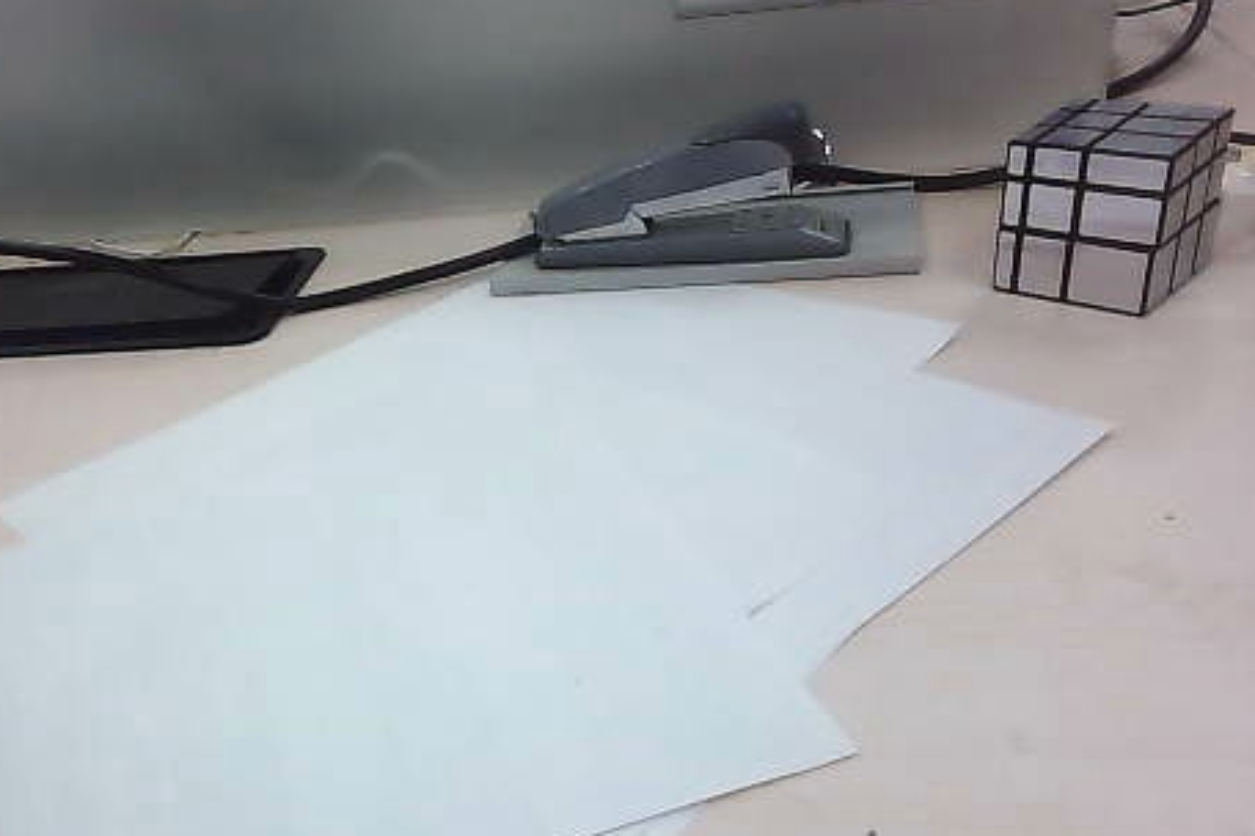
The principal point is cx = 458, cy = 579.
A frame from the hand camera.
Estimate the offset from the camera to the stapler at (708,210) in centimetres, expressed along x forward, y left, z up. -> (54.2, -10.8, 16.0)
